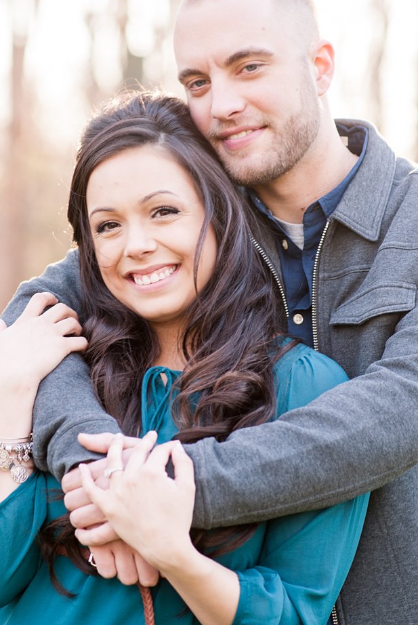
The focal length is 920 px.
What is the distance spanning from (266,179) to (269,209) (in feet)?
0.59

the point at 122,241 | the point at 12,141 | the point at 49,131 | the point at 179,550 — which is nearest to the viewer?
the point at 179,550

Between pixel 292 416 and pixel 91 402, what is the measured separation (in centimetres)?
56

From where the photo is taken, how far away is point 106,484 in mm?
2236

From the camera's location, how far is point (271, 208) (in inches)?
123

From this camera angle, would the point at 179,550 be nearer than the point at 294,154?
Yes

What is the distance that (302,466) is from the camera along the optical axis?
2179 millimetres

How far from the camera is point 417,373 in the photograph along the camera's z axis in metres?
2.34

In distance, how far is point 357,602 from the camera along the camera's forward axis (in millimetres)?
2672

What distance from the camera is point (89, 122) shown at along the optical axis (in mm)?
2759

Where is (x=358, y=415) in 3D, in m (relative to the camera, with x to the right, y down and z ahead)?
(0.36, 0.24, 2.24)

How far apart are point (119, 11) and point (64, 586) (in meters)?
17.2

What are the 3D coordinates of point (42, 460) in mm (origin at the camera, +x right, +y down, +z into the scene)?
(-444, 393, 2467)

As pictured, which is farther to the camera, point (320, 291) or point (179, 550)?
point (320, 291)

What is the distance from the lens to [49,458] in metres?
2.39

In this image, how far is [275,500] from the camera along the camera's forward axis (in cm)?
219

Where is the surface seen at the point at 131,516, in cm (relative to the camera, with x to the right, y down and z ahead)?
(-18, 47, 216)

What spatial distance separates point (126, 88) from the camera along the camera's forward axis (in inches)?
126

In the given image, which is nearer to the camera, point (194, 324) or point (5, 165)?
point (194, 324)

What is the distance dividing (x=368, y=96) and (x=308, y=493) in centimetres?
1700

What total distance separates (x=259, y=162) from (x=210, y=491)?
1.18 m

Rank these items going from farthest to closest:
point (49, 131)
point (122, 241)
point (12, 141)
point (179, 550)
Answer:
point (49, 131), point (12, 141), point (122, 241), point (179, 550)

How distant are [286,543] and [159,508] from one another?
374mm
